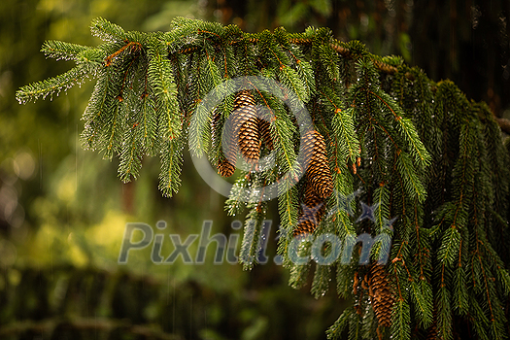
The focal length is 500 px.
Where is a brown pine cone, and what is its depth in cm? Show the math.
Position in the image: (247, 125)
Edges: (242, 91), (252, 158)
Span in pixels = √((252 − 242)² + (158 − 91)²) = 68 px
True span ≈ 10.5 cm
Distance from the camera = focal length × true span ÷ span in pixels = 500 × 10.5 ÷ 68 = 77.2 cm
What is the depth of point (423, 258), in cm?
93.0
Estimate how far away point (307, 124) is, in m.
0.861
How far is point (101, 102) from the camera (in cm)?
80.5
